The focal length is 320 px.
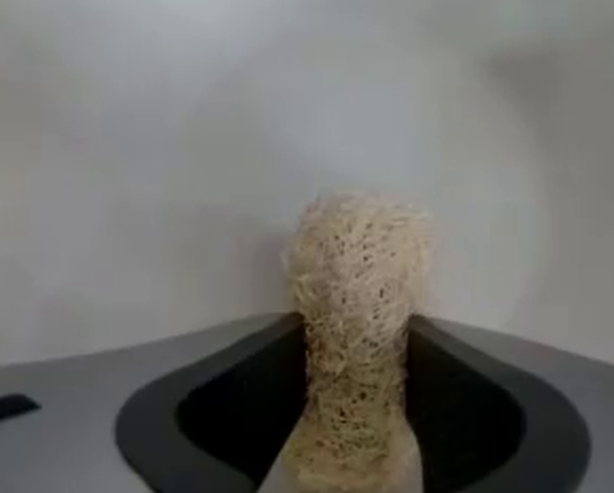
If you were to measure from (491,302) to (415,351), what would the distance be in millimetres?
61

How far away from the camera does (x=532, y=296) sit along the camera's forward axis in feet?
0.40

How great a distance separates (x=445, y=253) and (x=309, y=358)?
0.238 feet

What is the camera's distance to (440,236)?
133 millimetres

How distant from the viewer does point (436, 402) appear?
8.2cm

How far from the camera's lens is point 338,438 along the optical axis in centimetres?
11.1

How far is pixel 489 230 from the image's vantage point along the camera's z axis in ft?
0.42

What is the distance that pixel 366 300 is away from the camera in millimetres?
96

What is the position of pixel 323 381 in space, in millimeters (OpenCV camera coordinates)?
(5, 43, 104)

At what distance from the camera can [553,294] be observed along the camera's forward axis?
12.0 cm

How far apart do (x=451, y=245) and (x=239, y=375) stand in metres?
0.10

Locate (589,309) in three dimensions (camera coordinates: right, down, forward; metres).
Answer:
(0.124, 0.036, 0.115)

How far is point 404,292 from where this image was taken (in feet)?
0.32

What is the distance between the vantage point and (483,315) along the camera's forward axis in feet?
0.43

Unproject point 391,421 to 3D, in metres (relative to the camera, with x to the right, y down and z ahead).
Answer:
(0.026, 0.058, 0.102)

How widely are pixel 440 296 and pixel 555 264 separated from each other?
0.178 ft

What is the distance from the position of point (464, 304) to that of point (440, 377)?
6.4 cm
